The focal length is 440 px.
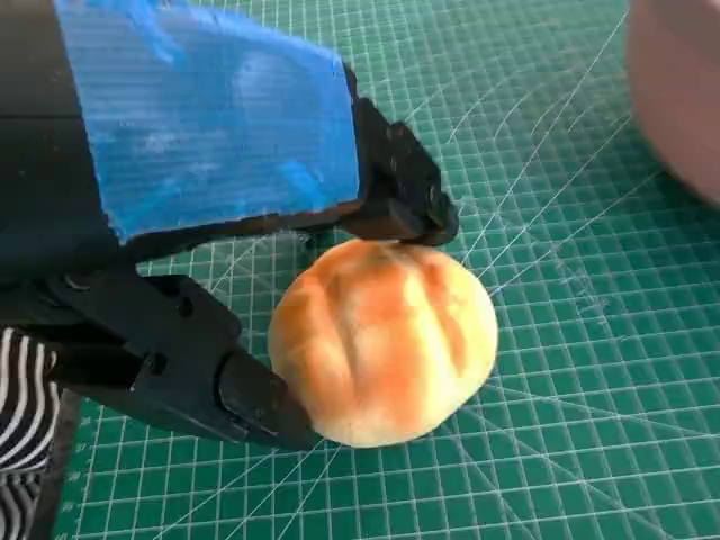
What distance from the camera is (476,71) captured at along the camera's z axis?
0.264m

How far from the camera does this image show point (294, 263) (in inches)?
7.93

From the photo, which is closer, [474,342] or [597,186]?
[474,342]

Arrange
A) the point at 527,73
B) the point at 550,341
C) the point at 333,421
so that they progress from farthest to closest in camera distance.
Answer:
the point at 527,73, the point at 550,341, the point at 333,421

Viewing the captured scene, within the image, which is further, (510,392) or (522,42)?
(522,42)

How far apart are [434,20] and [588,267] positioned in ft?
0.668

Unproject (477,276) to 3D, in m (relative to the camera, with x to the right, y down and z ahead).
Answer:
(0.052, 0.001, 0.191)

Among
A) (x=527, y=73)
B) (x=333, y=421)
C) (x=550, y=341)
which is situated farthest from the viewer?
(x=527, y=73)

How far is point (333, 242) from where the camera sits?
205 mm

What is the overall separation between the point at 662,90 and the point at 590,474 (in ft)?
0.461

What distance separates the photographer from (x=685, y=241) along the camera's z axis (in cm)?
19.3

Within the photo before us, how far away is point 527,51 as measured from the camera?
0.270 m

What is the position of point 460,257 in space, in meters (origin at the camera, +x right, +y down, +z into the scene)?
(0.046, -0.007, 0.197)

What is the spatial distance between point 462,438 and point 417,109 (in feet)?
0.583

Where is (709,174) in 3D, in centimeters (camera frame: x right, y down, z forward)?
(12.8, -3.6, 15.9)

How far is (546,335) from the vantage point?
0.576ft

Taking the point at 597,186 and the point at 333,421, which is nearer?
the point at 333,421

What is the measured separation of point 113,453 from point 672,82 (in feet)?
0.797

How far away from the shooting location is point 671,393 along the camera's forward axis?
0.161 meters

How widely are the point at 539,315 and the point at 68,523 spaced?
0.625ft

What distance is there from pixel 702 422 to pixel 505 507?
78mm

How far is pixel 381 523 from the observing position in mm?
146

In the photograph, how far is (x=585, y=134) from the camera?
0.758 ft
